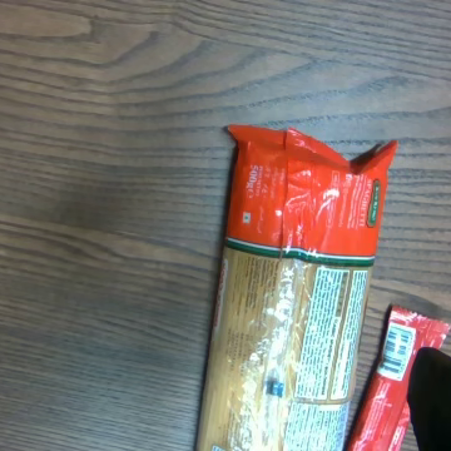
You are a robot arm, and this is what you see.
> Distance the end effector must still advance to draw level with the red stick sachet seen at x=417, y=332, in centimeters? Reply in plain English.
The remaining forward travel before the fingers are even with the red stick sachet seen at x=417, y=332 is 11.9 cm.
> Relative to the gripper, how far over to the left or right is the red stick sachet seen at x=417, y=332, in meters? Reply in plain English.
To line the gripper up with the red stick sachet seen at x=417, y=332, it needs to move 0.137 m right.
